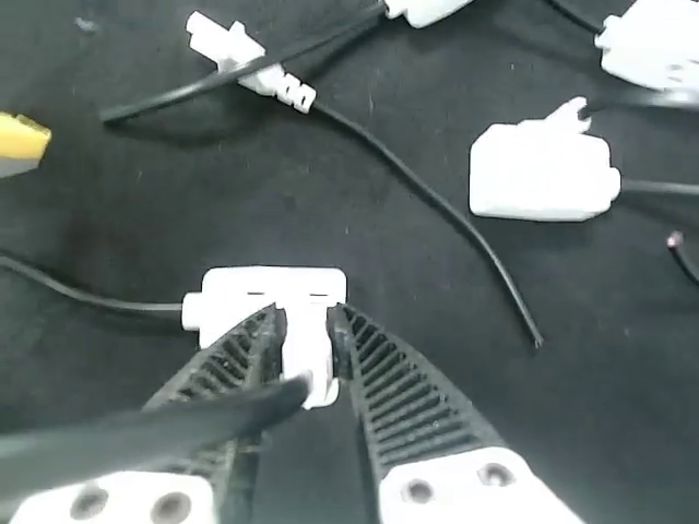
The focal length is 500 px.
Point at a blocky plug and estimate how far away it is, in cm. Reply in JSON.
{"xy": [541, 170], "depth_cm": 17.7}
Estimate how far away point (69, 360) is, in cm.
17.9
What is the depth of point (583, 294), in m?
0.194
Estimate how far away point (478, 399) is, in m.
0.184
